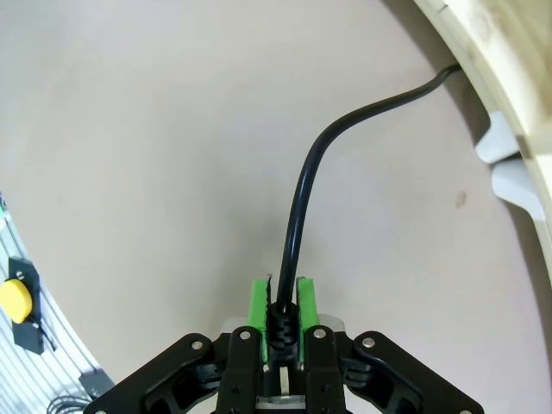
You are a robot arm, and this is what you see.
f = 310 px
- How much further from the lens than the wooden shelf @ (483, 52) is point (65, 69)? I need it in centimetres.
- 4.9 cm
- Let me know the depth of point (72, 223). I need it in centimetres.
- 22.4 cm
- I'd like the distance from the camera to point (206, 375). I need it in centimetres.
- 9.5 cm
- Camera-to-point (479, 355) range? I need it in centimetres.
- 25.6 cm
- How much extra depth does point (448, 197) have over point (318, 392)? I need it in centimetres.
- 16.7 cm
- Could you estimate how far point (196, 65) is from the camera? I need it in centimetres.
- 22.5 cm
